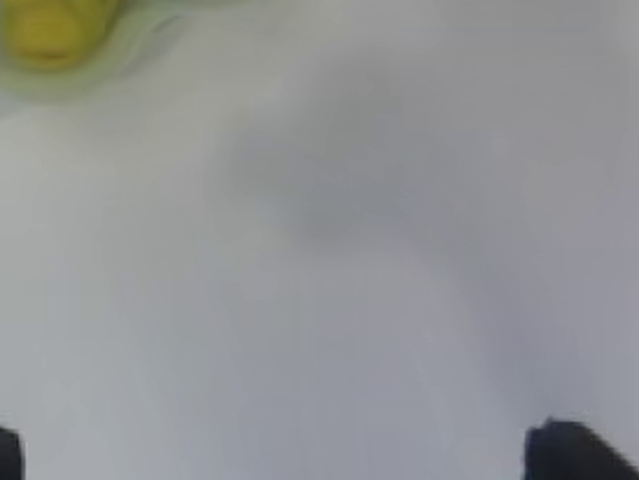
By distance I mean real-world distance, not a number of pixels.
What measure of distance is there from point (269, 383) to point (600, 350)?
0.112 m

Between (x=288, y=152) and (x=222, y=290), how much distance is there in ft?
0.182

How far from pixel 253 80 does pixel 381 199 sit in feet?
0.207

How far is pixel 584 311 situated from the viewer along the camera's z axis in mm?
397

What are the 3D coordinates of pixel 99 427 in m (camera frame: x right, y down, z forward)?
(-0.070, 0.060, 0.364)

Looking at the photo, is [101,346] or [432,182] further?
[432,182]

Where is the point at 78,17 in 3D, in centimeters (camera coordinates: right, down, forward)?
(-7.2, -6.6, 33.5)

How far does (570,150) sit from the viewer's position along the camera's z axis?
415 mm

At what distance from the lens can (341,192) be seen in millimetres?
400

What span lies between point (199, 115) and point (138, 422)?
11.0 cm

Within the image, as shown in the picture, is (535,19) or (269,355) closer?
(269,355)

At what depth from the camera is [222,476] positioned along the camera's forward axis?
0.364 meters

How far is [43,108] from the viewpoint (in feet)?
1.300

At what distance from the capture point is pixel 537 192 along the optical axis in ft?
1.341

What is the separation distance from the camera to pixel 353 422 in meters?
0.375

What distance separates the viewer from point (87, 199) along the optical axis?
0.388 meters

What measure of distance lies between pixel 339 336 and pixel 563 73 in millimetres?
131

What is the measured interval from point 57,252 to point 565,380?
0.175 metres

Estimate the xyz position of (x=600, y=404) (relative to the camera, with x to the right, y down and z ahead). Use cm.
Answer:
(9.2, 5.4, 38.7)

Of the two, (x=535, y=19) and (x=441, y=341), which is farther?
(x=535, y=19)

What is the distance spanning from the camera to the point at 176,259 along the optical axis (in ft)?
1.264
